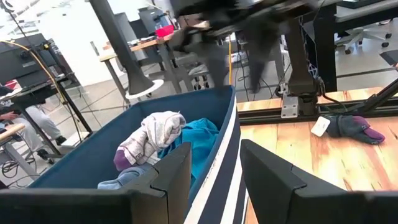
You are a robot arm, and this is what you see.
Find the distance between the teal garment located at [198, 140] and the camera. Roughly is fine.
I'd estimate 36 cm.
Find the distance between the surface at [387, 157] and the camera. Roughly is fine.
I'd estimate 44 cm.
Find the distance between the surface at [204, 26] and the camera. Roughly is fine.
I'd estimate 25 cm.
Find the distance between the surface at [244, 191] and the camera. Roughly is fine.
I'd estimate 43 cm.
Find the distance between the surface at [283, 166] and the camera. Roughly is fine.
I'd estimate 7 cm.
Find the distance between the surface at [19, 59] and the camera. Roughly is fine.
I'd estimate 220 cm.
